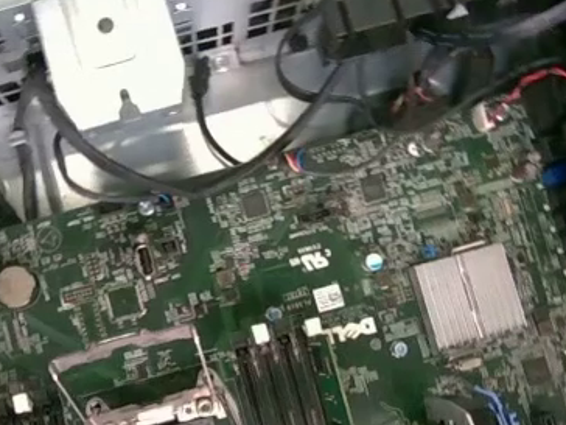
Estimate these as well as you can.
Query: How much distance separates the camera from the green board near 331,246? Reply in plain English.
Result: In camera coordinates, the green board near 331,246 has a depth of 0.306 m.
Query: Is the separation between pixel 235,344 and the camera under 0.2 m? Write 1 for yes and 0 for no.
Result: 0
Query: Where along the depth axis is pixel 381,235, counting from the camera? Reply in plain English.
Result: Looking through the camera, pixel 381,235 is about 0.310 m away.
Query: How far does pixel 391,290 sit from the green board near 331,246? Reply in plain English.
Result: A straight line from the green board near 331,246 to pixel 391,290 would be 0.035 m long.
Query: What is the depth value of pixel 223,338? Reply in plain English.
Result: Relative to the camera, pixel 223,338 sits at a depth of 0.293 m.
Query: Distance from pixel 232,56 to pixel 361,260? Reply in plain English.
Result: The distance of pixel 361,260 from pixel 232,56 is about 0.124 m.
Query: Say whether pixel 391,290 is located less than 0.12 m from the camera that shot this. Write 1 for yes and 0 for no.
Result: 0
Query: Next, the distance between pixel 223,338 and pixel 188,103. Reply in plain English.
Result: The distance from pixel 223,338 to pixel 188,103 is 0.122 m.
